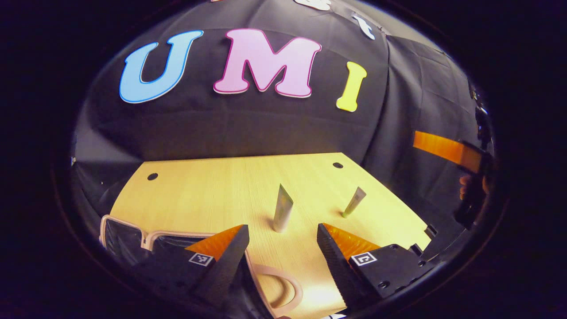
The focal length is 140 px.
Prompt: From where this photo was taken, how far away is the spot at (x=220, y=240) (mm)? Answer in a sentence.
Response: The spot at (x=220, y=240) is at a depth of 99 millimetres.

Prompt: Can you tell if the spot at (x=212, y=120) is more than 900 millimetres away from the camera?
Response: No

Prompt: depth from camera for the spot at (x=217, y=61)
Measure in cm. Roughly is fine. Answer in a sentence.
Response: From the viewpoint of this photo, the spot at (x=217, y=61) is 30 centimetres away.

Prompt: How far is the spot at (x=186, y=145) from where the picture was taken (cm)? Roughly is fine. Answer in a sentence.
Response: Looking through the camera, the spot at (x=186, y=145) is about 48 centimetres away.

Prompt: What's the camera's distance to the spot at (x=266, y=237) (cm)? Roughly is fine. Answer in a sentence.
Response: Relative to the camera, the spot at (x=266, y=237) sits at a depth of 30 centimetres.

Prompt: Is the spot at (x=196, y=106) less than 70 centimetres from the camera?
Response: Yes

